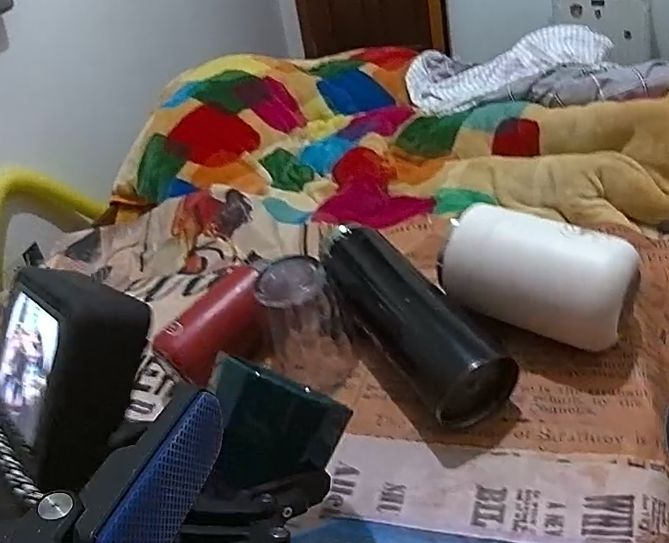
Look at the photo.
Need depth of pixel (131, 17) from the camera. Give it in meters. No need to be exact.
1.77 m

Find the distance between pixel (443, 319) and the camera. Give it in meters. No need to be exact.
0.34 m

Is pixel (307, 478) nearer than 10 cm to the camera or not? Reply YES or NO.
NO

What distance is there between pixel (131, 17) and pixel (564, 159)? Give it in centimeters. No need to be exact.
176 cm

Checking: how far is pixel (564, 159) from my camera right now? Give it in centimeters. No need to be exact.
68 cm

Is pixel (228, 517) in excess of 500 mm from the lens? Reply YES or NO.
NO

